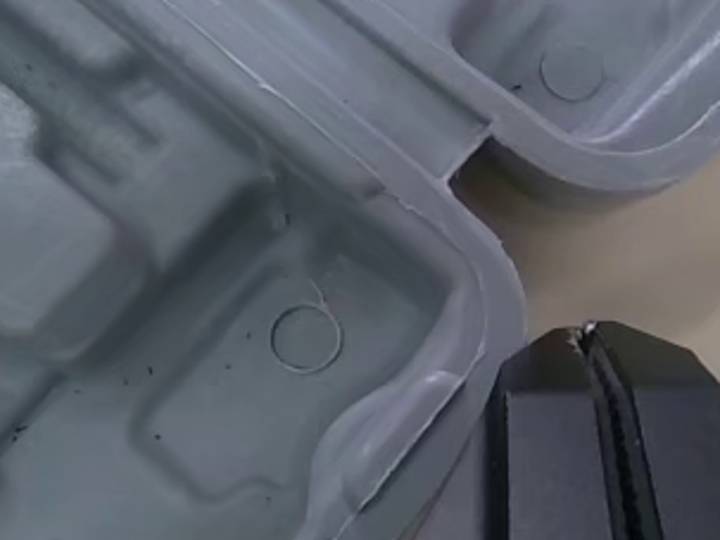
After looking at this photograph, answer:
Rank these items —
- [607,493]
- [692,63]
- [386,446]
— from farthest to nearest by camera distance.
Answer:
[692,63]
[386,446]
[607,493]

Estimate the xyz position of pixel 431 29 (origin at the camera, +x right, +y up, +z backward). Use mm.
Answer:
(8, 27, -104)

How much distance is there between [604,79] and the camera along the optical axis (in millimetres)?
119

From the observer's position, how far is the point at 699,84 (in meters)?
0.109

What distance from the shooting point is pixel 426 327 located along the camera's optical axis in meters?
0.108

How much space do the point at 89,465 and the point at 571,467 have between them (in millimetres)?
66

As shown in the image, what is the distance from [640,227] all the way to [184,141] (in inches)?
2.19

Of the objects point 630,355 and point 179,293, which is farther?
point 179,293

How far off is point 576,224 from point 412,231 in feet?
0.092

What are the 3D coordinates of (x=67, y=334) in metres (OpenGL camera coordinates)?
(-0.031, -0.007, -0.105)

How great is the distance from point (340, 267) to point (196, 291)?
1.7 centimetres

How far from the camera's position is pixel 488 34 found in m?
0.116

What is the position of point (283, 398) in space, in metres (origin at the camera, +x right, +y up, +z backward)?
(-0.009, -0.015, -0.111)

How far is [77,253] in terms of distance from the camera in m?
0.104

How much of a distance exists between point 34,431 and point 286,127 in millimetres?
46

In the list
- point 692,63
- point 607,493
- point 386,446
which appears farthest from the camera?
point 692,63

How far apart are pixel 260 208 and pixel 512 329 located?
0.034 metres

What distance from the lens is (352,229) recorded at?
0.342 ft

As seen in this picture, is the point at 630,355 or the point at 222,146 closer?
the point at 630,355

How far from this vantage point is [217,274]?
0.112 m

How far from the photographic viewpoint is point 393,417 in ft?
0.304

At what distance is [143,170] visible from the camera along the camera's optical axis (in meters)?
0.108

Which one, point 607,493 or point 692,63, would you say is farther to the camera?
point 692,63
